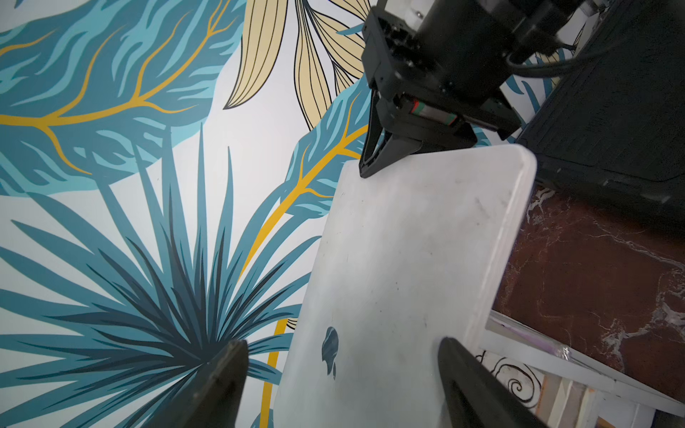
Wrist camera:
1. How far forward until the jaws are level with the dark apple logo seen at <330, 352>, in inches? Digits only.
2.4
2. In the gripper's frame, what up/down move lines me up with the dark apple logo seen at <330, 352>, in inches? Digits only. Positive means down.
3.5
